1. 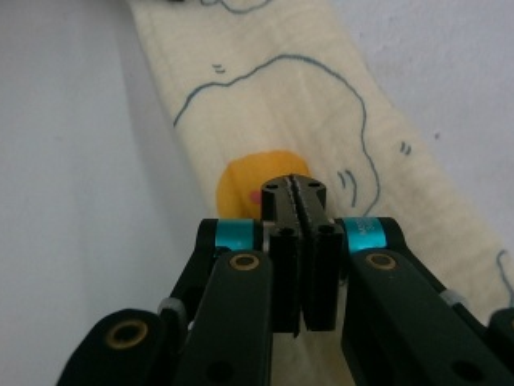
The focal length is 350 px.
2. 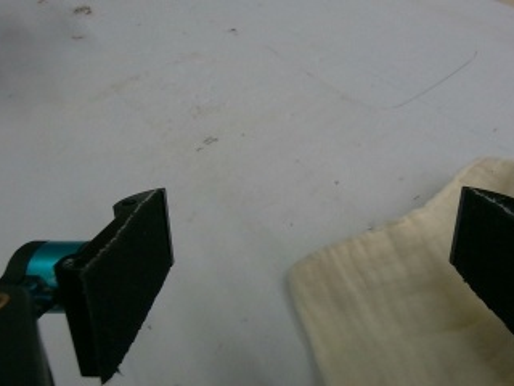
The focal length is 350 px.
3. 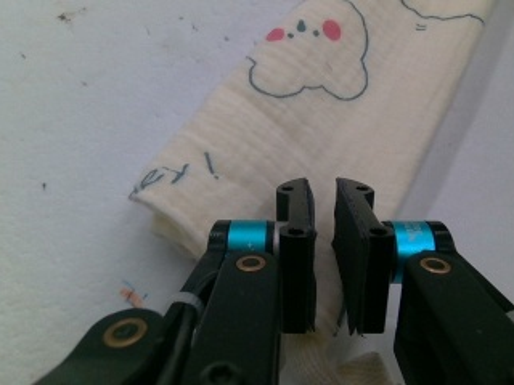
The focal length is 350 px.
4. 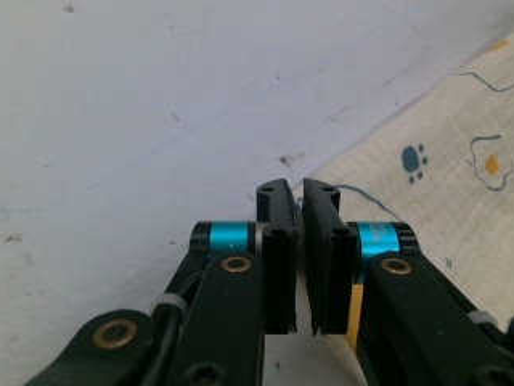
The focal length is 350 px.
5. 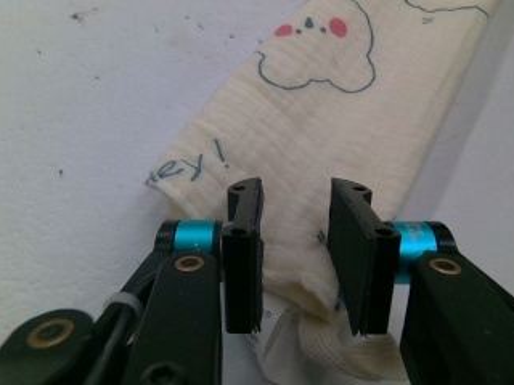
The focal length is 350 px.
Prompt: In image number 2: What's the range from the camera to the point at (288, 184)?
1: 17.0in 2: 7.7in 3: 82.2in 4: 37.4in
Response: 2

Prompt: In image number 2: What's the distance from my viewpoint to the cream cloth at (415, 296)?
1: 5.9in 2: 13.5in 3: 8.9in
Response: 1

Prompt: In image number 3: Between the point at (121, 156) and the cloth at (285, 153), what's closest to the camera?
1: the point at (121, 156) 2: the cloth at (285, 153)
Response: 2

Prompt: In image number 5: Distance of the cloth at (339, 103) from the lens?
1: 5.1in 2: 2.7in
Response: 1

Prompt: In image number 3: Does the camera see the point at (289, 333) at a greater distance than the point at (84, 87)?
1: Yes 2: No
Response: 2

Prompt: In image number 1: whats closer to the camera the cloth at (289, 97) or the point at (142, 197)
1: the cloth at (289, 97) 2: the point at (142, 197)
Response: 1

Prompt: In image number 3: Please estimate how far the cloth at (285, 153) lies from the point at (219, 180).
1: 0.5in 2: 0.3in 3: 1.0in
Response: 3

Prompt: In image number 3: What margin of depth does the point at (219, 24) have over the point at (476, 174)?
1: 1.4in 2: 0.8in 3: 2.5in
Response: 1

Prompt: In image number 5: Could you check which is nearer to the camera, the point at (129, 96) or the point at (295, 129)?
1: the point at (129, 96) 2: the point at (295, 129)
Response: 2

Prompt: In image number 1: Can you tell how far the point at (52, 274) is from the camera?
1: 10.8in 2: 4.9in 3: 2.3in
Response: 2

